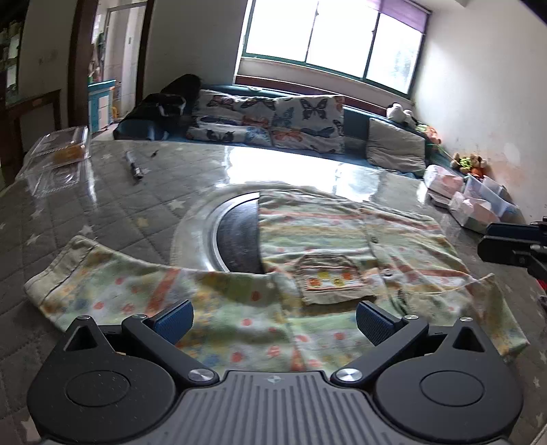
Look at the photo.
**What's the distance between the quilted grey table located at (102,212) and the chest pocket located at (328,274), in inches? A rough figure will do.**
12in

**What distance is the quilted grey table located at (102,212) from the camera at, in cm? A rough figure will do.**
29cm

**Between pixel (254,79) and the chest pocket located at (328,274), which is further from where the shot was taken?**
pixel (254,79)

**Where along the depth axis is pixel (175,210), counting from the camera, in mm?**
320mm

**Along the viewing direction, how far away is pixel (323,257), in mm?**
292mm

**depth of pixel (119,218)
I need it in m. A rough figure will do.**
0.28m

